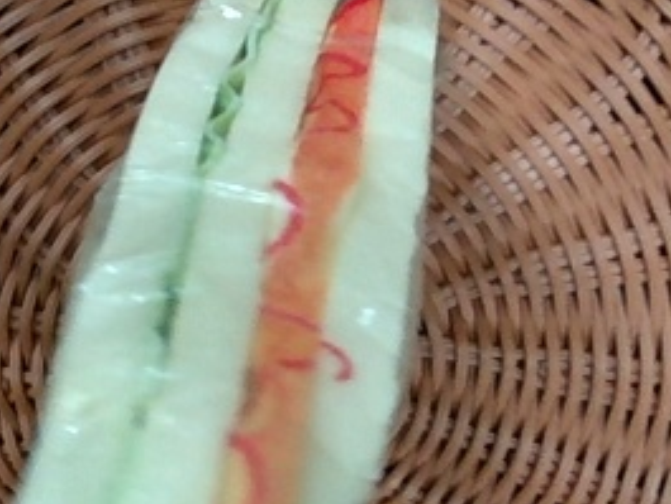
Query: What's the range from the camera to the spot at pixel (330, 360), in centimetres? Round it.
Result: 15cm
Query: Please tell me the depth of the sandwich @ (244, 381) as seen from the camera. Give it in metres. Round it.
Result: 0.14m
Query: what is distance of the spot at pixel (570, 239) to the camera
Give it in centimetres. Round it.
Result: 22cm
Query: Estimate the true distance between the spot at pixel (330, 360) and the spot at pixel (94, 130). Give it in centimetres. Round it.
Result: 10cm
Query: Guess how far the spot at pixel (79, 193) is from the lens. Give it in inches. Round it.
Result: 9in
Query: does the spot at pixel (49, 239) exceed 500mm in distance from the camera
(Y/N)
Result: N
